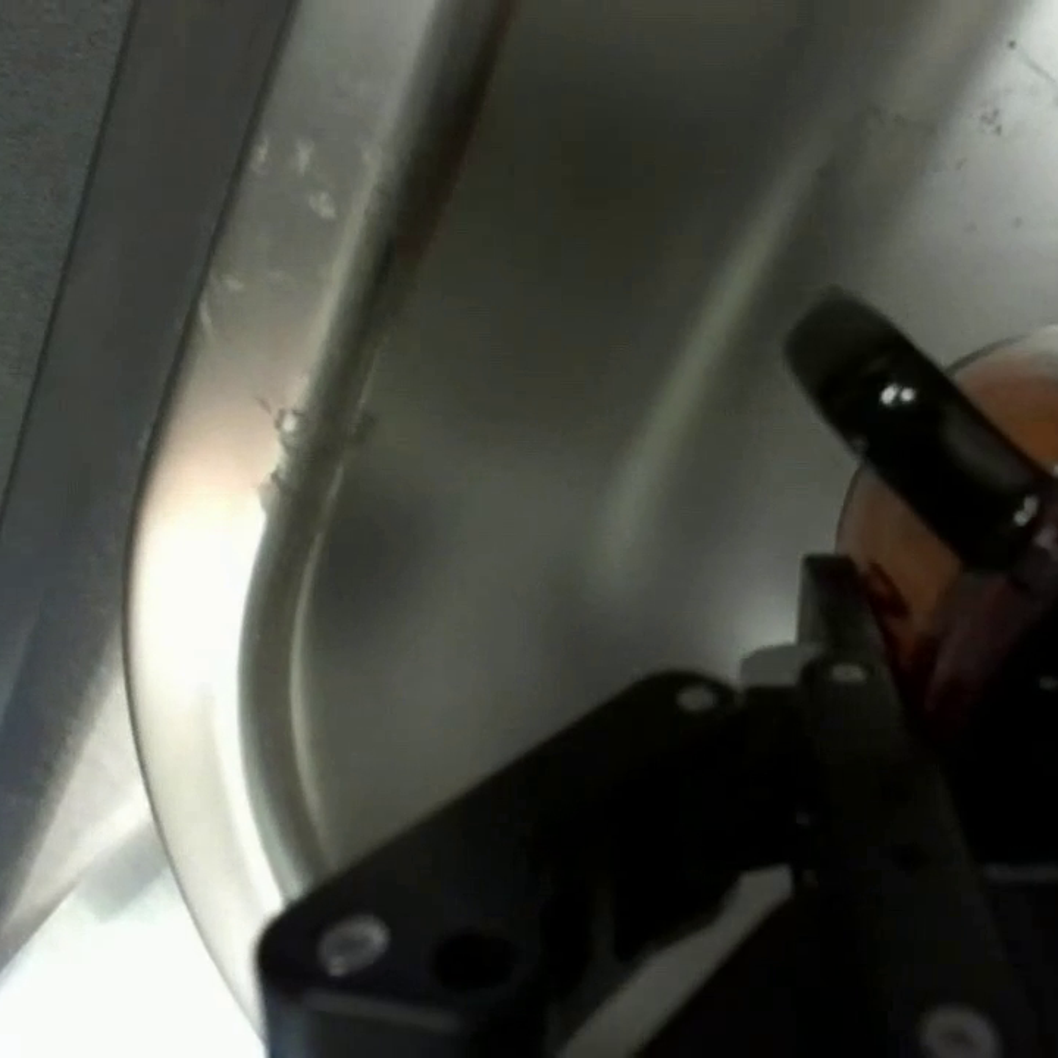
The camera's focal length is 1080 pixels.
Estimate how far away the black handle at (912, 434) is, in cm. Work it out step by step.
Real size ≈ 1.5 cm
Edge pixels: (876, 472), (958, 388)
Size in the image = sqrt((958 - 876)^2 + (472 - 388)^2) = 117 px
Distance from the camera = focal length * real size / size in the image = 1080 * 1.5 / 117 = 13.8 cm
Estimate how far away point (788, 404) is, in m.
0.280
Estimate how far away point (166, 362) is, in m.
0.193
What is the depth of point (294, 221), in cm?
17.5
